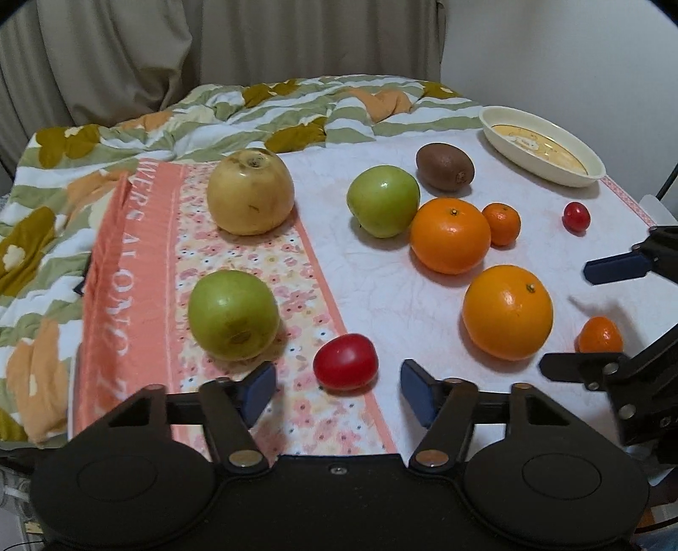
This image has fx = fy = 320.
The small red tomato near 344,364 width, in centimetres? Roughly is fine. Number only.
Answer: 3
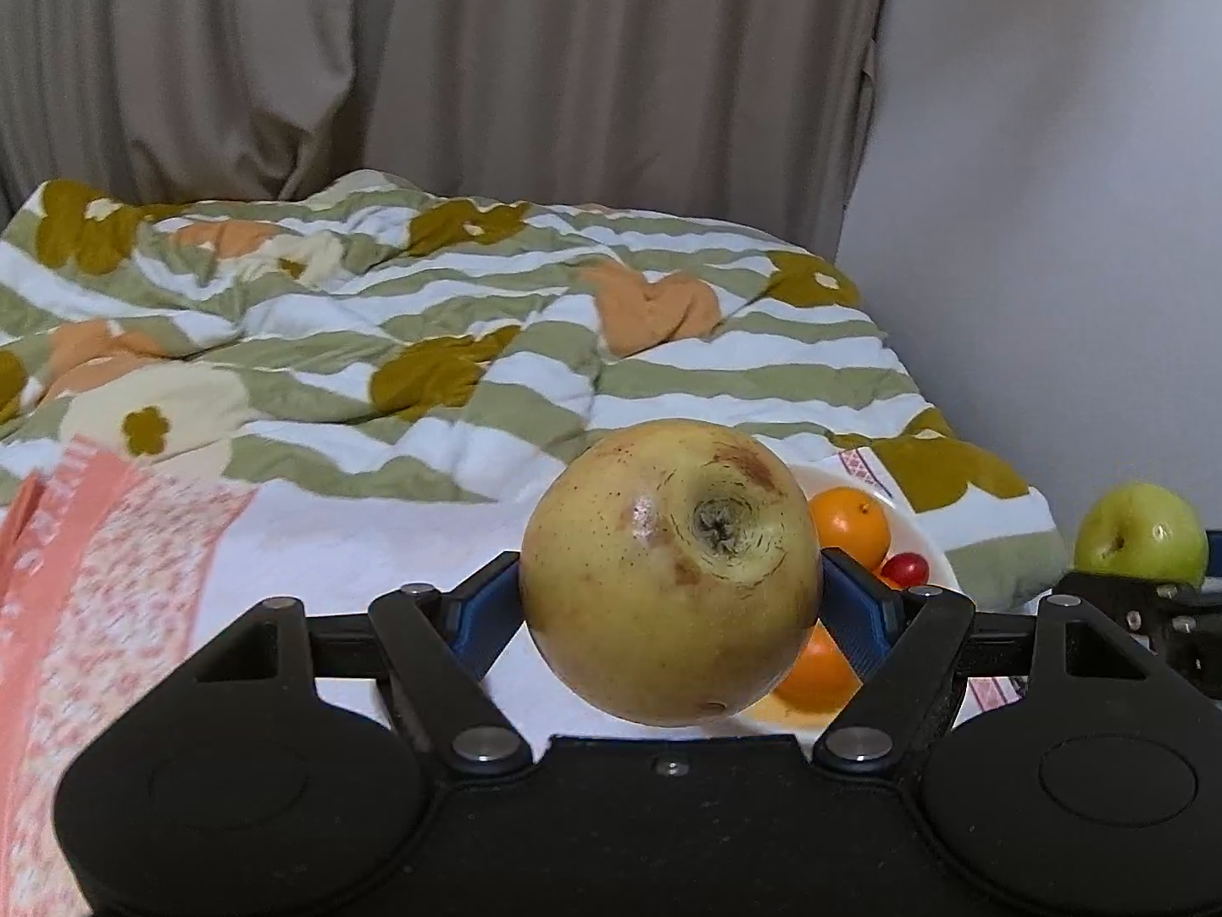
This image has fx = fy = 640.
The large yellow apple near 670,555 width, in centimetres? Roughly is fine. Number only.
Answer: 6
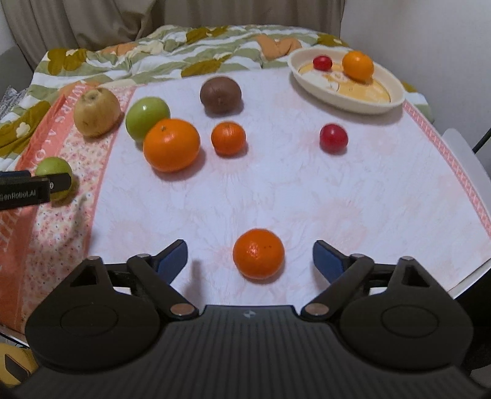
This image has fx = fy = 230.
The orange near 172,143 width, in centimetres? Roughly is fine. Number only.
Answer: 6
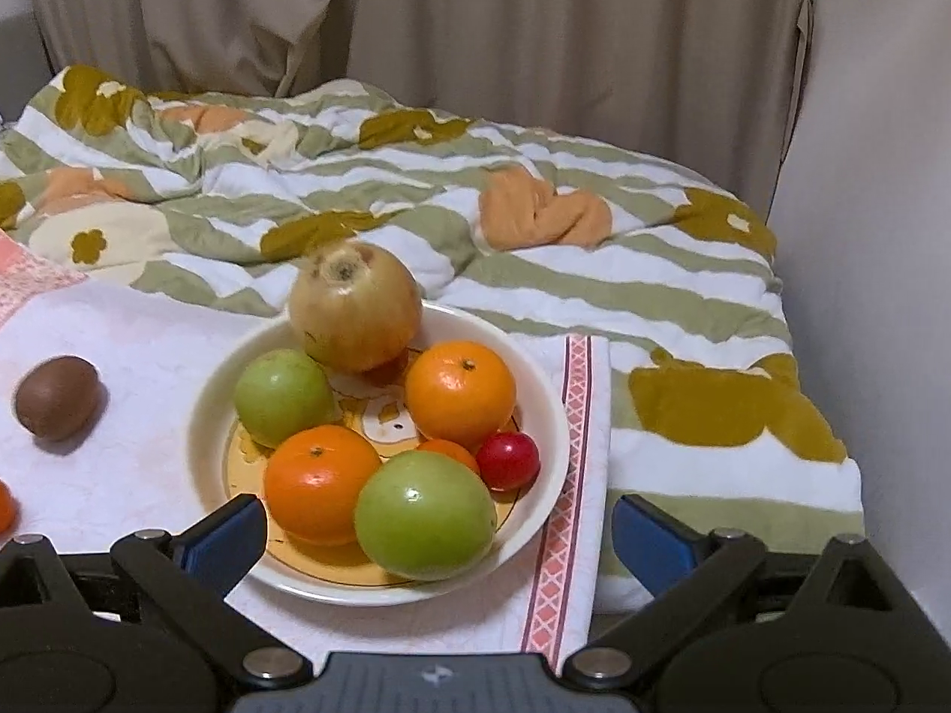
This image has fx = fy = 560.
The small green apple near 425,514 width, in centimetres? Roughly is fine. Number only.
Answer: 5
